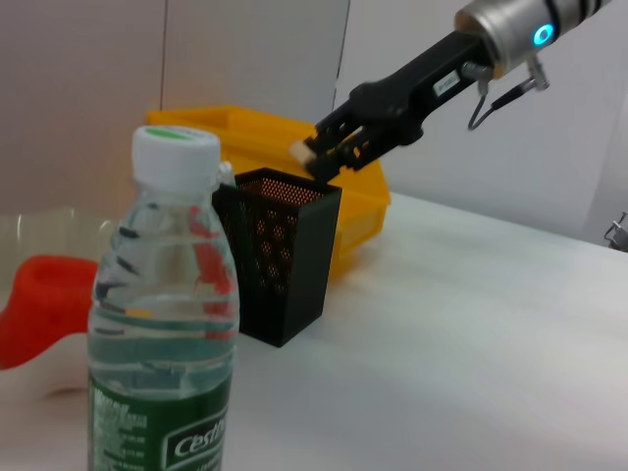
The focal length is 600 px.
Q: Please tell me the depth of the eraser located at x=301, y=152 as seen from the camera.
1. 28 cm
2. 46 cm
3. 78 cm
4. 17 cm
A: 2
Q: Please tell me the depth of pixel x=590, y=28 as seen from the camera.
1. 46 cm
2. 79 cm
3. 137 cm
A: 2
Q: Please tell me the depth of the pen holder located at x=280, y=257 as seen from the camera.
1. 11 cm
2. 21 cm
3. 82 cm
4. 42 cm
A: 4
Q: Please tell me the depth of pixel x=105, y=91 as seen from the camera.
1. 32 cm
2. 53 cm
A: 2
Q: Please tell me the depth of pixel x=167, y=300 as seen from the camera.
1. 22 cm
2. 40 cm
A: 1
Q: Please tell me the depth of pixel x=173, y=395 as seen from the camera.
1. 3 cm
2. 23 cm
3. 6 cm
4. 12 cm
A: 2
Q: Which one is closer up, pixel x=600, y=203 or pixel x=597, y=64?
1. pixel x=597, y=64
2. pixel x=600, y=203
A: 1
Q: From this vantage point, how far off is pixel x=103, y=196?
1. 56 cm
2. 255 cm
3. 26 cm
4. 120 cm
A: 1
